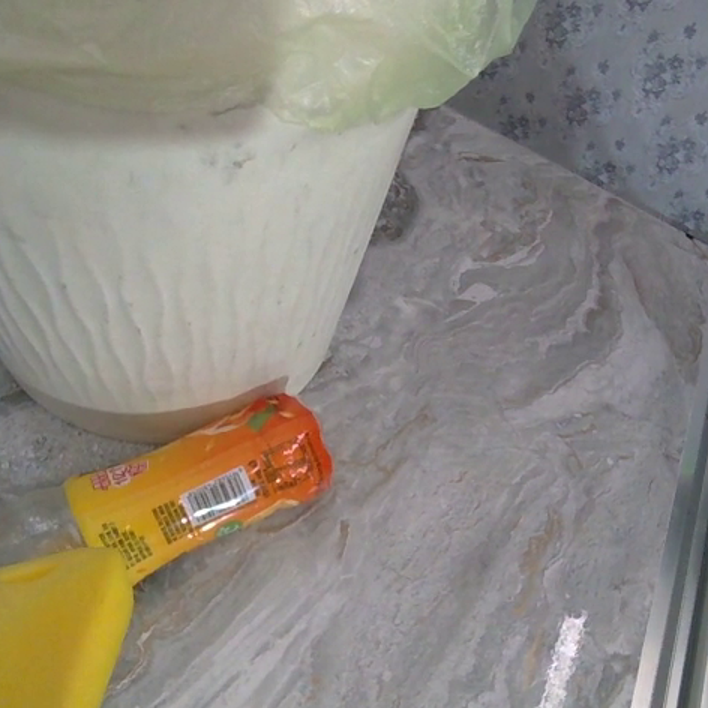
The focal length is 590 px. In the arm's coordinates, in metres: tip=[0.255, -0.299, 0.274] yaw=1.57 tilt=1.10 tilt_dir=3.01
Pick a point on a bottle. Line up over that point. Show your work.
Bottle: pixel (254, 464)
Going straight down, the gripper lands: below the image
Error right in the image ≈ -0.041 m
Error up in the image ≈ 0.110 m
Image right, in the arm's axes = (cos(yaw), sin(yaw)) = (cos(1.57), sin(1.57)) = (0.001, 1.000)
Image up, in the arm's axes = (-sin(yaw), cos(yaw)) = (-1.000, 0.001)
Move = error right × image right + error up × image up = -0.041 × (0.001, 1.000) + 0.110 × (-1.000, 0.001) = (-0.110, -0.041) m
New position = tip + move = (0.255, -0.299) + (-0.110, -0.041) = (0.145, -0.340) m
Length of the move = √((-0.110)² + (-0.041)²) = 0.117 m
Lined up to begin with (within 0.02 m)? 0.117 ≥ 0.02, so no
